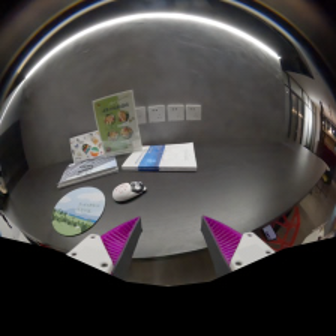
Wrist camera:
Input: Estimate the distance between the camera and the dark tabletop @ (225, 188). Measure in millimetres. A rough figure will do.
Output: 387 mm from the camera.
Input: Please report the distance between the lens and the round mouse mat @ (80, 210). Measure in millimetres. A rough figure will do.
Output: It's 314 mm away.
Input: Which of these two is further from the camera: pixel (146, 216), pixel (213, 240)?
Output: My answer is pixel (146, 216).
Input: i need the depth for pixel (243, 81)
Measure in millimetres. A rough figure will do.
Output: It's about 604 mm away.
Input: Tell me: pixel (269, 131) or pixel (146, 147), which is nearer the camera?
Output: The closer one is pixel (146, 147).
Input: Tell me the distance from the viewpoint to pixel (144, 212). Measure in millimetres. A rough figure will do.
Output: Looks like 323 mm.
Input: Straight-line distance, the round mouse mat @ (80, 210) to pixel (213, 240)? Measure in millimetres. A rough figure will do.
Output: Roughly 380 mm in a straight line.
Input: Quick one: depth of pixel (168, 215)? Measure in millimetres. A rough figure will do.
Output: Roughly 310 mm.
